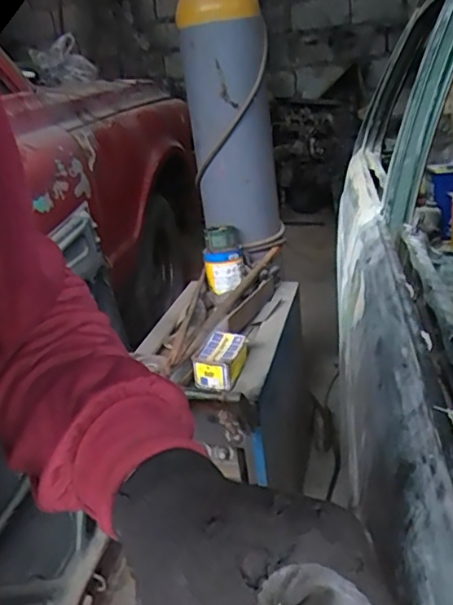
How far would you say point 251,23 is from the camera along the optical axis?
52.01 inches

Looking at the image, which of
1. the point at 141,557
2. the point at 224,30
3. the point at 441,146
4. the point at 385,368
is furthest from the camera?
the point at 441,146

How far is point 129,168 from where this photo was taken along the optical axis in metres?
2.115

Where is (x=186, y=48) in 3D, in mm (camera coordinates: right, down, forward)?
(-100, -628, 1380)

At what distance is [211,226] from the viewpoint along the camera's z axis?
1.556 metres

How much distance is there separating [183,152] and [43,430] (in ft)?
7.686

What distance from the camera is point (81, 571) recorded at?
1436 mm

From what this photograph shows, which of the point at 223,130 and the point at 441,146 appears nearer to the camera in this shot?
the point at 223,130

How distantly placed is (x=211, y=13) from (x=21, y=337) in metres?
1.159

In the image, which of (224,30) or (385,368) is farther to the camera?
(224,30)

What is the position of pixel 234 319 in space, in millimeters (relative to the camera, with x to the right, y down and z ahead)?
(18, 40, 1414)

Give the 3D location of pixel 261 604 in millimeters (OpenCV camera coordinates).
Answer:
(12, 108, 211)

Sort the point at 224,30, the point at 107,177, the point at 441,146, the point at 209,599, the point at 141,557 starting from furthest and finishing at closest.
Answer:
the point at 107,177, the point at 441,146, the point at 224,30, the point at 141,557, the point at 209,599

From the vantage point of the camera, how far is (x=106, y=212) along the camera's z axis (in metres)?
1.915

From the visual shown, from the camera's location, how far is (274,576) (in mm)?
217

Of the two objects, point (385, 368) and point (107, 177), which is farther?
point (107, 177)

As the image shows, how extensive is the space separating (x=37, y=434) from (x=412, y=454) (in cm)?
25.6

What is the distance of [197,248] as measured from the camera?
2937 mm

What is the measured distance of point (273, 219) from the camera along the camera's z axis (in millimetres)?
1533

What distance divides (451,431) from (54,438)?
0.270 metres

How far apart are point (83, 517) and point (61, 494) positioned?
1.316 m

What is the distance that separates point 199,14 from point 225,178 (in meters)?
0.391

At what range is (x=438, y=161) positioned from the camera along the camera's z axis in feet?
6.328
